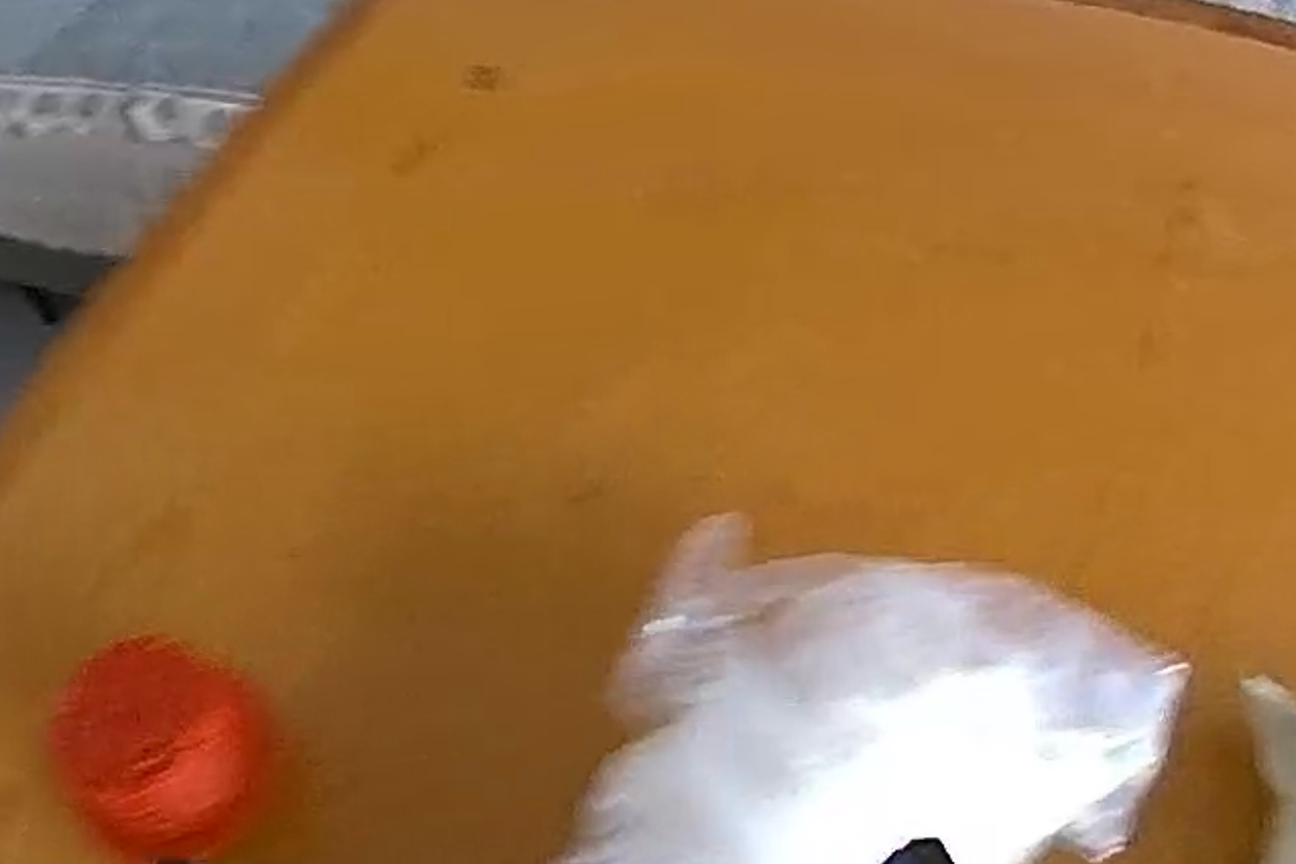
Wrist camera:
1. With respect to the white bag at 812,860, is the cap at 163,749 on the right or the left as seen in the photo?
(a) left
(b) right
(a) left
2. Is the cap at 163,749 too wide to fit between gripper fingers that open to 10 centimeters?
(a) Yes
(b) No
(b) No
